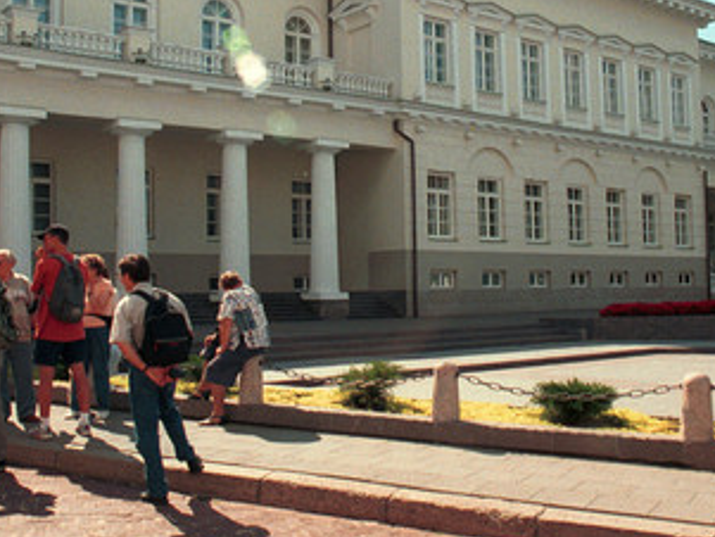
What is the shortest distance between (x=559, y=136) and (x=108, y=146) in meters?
15.7

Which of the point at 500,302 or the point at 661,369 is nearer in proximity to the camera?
the point at 661,369

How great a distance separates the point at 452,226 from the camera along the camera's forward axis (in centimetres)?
2873

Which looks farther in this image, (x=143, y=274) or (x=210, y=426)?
(x=210, y=426)

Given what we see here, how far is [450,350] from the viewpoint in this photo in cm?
2118

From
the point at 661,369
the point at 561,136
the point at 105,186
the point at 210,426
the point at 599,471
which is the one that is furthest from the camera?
the point at 561,136

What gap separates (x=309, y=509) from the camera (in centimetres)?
785

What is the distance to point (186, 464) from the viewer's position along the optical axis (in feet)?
27.7

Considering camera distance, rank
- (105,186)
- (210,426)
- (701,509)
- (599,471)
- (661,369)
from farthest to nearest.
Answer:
(105,186) > (661,369) > (210,426) > (599,471) > (701,509)

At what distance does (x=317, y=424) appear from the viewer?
10.5 meters

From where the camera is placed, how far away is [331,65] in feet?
83.8

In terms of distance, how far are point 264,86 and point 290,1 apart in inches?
233

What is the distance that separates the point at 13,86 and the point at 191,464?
15.1m

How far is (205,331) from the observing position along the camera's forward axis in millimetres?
21927

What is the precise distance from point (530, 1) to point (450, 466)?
2611cm

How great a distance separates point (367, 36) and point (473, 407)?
20.4 metres

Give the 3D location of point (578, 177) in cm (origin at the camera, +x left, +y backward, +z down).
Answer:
(-809, -3312, -336)

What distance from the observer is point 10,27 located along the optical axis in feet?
67.9

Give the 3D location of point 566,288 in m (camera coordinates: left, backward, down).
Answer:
(-7.36, -32.11, 0.69)

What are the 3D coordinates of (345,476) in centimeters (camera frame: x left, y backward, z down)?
(10, -821, 182)

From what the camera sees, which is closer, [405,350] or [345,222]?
[405,350]

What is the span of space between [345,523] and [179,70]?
17484 millimetres

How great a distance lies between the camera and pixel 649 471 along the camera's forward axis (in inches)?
324
